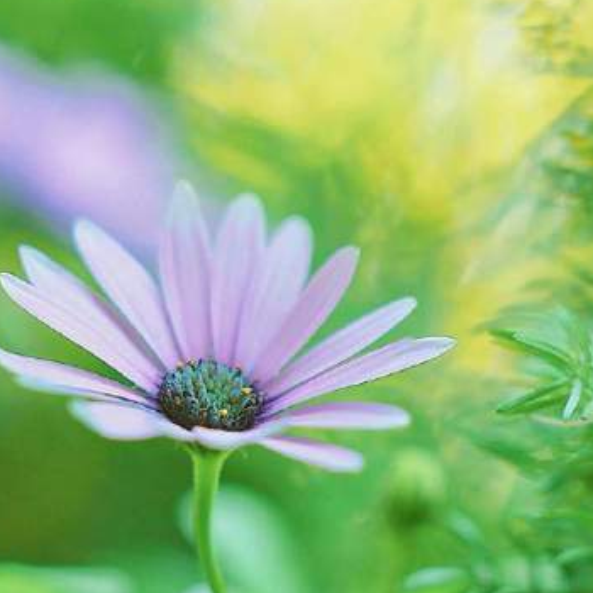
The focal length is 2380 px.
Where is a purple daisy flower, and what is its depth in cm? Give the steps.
Position in the image: (214, 336)
Endpoints: (7, 292), (441, 353)
Span in the image = √((441 − 7)² + (353 − 292)²) = 438 px
Actual span ≈ 5.5 cm
Distance = focal length × actual span ÷ span in the image = 2380 × 5.5 ÷ 438 = 29.9 cm
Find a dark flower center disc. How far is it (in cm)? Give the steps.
Position in the image: (209, 397)
Endpoints: (160, 387), (260, 405)
Span in the image = √((260 − 160)² + (405 − 387)²) = 102 px
Actual span ≈ 1.3 cm
Distance = focal length × actual span ÷ span in the image = 2380 × 1.3 ÷ 102 = 30.3 cm
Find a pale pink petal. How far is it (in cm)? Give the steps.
Position in the image: (365, 370)
Endpoints: (268, 405), (451, 338)
Span in the image = √((451 − 268)² + (405 − 338)²) = 195 px
Actual span ≈ 2.2 cm
Distance = focal length × actual span ÷ span in the image = 2380 × 2.2 ÷ 195 = 26.9 cm
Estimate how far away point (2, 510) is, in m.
0.51
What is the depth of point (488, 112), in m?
0.48
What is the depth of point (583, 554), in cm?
30.6
